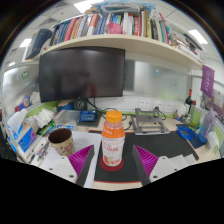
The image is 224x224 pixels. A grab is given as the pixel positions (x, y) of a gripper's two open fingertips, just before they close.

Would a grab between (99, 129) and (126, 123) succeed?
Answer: Yes

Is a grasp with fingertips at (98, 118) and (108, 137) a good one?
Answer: No

